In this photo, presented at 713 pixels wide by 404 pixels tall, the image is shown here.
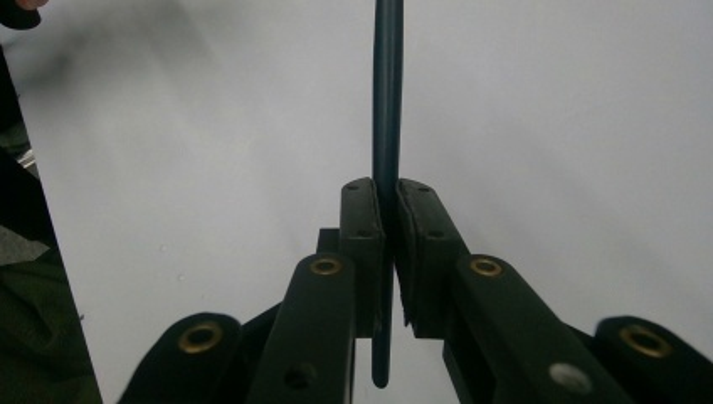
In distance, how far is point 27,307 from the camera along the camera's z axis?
29.3cm

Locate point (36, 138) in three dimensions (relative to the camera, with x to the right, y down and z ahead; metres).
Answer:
(-0.224, -0.045, 0.254)

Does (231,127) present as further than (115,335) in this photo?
Yes

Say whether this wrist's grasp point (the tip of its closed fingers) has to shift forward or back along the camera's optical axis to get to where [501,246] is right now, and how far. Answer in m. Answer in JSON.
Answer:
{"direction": "forward", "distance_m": 0.064}

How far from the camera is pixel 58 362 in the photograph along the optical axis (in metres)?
0.281

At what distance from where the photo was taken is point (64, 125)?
255 millimetres

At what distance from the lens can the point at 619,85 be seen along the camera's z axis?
0.202 meters

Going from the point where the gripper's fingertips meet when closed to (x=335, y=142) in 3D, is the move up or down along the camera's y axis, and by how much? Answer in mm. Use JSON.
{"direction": "up", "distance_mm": 44}

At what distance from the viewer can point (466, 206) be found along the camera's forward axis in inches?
7.36

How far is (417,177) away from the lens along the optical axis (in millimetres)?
198

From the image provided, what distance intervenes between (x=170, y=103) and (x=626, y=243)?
0.908 feet

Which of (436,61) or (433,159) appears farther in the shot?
(436,61)

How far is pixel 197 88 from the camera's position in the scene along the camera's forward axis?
0.815ft

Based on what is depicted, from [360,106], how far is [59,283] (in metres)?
0.293

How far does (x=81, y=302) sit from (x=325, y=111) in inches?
6.84

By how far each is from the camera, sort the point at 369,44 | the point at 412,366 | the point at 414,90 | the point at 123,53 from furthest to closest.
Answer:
the point at 123,53 → the point at 369,44 → the point at 414,90 → the point at 412,366

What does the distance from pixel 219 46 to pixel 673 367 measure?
0.949 ft

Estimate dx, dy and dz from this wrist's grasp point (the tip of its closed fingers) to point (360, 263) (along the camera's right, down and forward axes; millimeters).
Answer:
(-8, 4, -36)

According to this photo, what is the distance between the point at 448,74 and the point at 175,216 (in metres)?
0.183

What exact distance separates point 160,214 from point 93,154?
0.076 metres

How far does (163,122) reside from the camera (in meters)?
0.241

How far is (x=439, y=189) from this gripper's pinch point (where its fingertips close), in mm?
89

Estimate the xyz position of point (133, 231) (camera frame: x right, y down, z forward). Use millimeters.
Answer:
(-128, 16, 211)

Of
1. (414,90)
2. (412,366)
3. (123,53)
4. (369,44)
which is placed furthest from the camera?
(123,53)

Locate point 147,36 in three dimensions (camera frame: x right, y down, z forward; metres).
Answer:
(-0.160, -0.128, 0.279)

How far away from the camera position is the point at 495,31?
0.230 metres

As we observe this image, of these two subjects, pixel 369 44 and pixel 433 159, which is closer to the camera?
pixel 433 159
